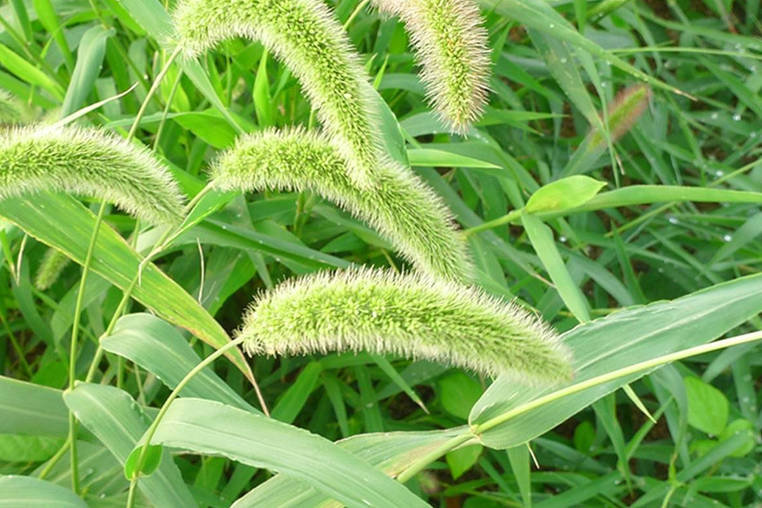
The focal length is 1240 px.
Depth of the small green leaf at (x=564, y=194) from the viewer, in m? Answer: 0.431 metres
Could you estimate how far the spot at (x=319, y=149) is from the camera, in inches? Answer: 14.1 inches
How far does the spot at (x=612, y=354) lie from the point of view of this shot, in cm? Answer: 37.9 centimetres
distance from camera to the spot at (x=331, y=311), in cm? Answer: 32.1 centimetres
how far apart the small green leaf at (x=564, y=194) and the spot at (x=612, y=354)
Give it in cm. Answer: 7.1 centimetres
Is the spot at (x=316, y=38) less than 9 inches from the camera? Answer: No
